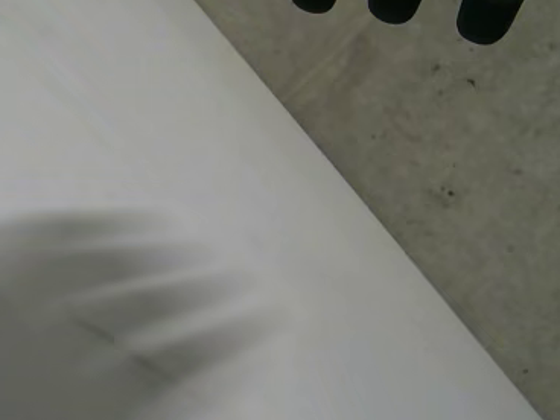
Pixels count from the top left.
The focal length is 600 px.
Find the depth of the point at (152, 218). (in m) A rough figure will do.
0.29m
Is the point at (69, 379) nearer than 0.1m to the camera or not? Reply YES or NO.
NO
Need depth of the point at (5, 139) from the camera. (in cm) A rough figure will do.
25cm
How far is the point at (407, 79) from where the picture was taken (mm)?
680mm
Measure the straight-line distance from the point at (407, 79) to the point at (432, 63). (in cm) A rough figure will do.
3cm
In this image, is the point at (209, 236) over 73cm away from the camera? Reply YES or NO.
NO
